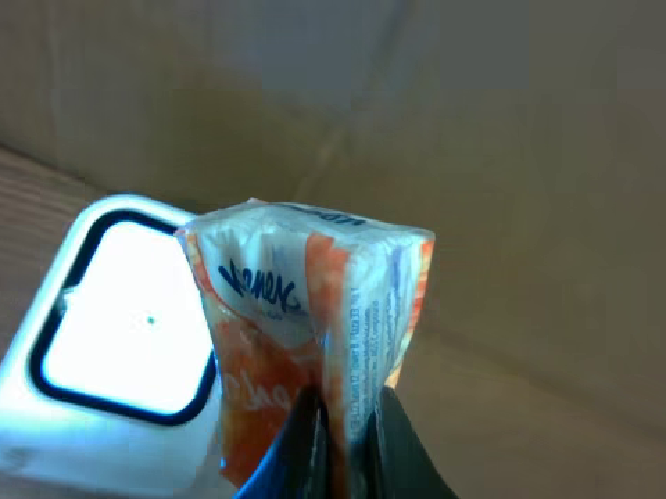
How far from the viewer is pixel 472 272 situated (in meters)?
0.315

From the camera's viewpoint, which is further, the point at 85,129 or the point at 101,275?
the point at 85,129

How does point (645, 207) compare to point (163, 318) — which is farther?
point (645, 207)

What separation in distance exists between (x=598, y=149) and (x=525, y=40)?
0.238 feet

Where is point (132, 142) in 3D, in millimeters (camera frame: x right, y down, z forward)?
(-122, -65, 276)

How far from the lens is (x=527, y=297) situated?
32.7 cm

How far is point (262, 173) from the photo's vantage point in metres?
0.277

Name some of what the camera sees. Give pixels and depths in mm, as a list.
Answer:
- orange-and-white Kleenex tissue pack [310,319]: 89 mm

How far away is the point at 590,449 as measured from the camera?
35.9cm

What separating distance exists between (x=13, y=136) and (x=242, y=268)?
279 mm

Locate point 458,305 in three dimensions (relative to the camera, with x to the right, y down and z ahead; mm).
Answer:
(99, 44, 351)

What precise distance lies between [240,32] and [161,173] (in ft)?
0.392

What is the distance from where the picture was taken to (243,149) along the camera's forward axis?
26.4 centimetres

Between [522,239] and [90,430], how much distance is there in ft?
0.824

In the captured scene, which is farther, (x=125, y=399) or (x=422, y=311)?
(x=422, y=311)

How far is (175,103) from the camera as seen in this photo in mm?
247

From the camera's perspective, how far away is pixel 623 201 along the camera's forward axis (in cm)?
24.3

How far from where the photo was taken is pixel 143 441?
19.1cm
